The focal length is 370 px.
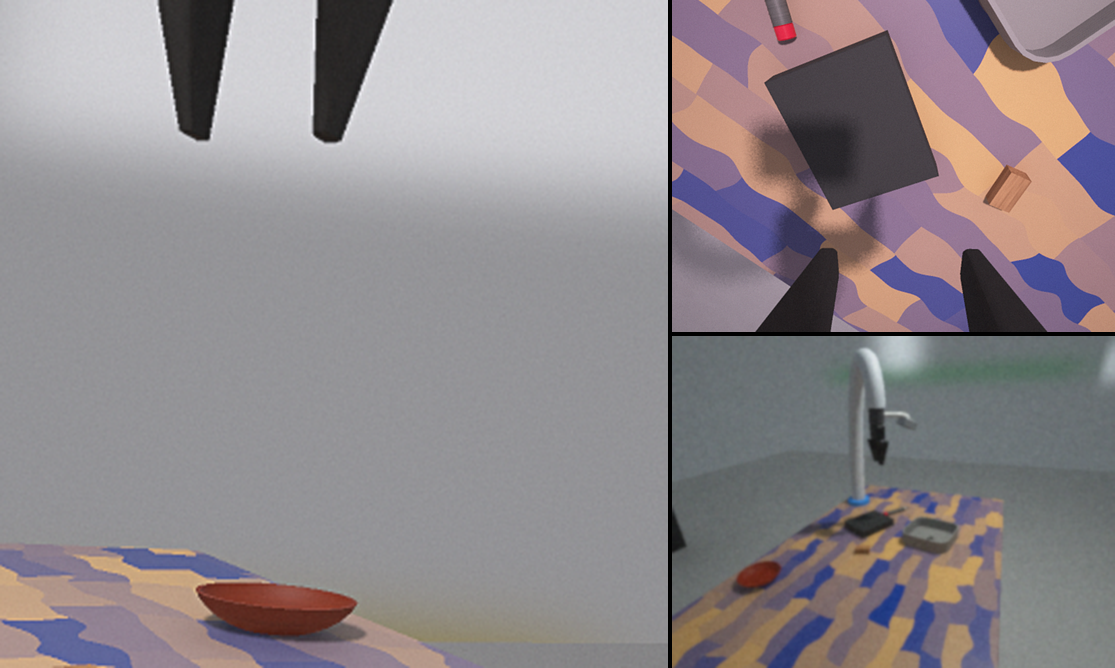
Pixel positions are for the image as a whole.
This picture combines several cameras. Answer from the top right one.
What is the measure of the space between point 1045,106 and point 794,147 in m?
0.23

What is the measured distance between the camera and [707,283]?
1542 millimetres

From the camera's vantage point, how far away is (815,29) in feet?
1.00

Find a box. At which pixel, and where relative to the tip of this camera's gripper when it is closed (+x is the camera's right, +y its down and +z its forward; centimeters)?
[855, 121], offset (-3.4, -7.1, 18.7)

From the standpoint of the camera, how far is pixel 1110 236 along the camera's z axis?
1.299 feet

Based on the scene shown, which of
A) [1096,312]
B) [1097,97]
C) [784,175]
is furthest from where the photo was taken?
[1096,312]

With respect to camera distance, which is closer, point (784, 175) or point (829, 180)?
point (829, 180)

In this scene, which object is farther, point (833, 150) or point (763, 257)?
point (763, 257)

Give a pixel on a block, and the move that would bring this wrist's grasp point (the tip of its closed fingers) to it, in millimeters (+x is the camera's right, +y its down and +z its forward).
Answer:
[1008,188], offset (107, -11, 225)

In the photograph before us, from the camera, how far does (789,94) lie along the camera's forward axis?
11.94 inches

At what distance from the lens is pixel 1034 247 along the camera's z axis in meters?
0.40

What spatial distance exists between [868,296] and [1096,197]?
27.5 cm

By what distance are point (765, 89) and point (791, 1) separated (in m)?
0.08

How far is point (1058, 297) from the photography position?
0.44 m

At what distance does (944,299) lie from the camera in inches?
17.35

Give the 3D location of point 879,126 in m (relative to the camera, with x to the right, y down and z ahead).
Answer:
(-0.011, -0.034, 0.315)

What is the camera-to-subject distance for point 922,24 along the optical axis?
0.992ft

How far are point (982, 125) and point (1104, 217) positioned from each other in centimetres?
17.0

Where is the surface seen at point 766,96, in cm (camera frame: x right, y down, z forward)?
(-11.4, -6.2, 33.1)
